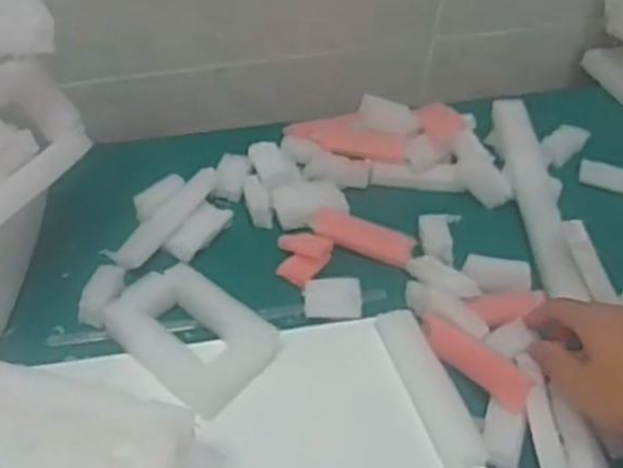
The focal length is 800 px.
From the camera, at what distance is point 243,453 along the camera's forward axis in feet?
1.773

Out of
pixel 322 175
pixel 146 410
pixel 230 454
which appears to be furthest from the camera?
pixel 322 175

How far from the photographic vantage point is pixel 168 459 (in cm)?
42.1

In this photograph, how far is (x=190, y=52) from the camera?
2.639 ft

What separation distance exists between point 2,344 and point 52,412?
135mm

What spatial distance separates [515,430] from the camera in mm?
569

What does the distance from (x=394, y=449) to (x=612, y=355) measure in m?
0.147

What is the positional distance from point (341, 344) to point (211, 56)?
356 mm

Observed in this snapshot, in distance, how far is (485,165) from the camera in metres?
0.775

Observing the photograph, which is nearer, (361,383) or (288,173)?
(361,383)

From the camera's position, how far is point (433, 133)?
784 mm

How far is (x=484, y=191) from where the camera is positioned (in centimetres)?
76.4

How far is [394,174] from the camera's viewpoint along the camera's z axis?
76.3 centimetres

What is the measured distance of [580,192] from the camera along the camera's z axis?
78.4 cm

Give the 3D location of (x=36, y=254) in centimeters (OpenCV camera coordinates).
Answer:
(-23.4, 1.9, 65.7)

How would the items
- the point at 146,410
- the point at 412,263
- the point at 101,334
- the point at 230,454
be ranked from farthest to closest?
the point at 412,263, the point at 101,334, the point at 230,454, the point at 146,410

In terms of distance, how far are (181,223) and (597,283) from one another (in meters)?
0.330

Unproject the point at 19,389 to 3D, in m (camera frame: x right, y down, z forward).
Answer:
(-0.175, 0.094, 0.465)

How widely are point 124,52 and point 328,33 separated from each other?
8.19 inches

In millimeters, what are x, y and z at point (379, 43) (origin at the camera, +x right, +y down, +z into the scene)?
(70, -202, 861)

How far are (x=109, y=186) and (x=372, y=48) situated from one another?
1.087ft

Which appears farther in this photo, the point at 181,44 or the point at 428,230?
the point at 181,44

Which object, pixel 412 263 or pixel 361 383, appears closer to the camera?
pixel 361 383
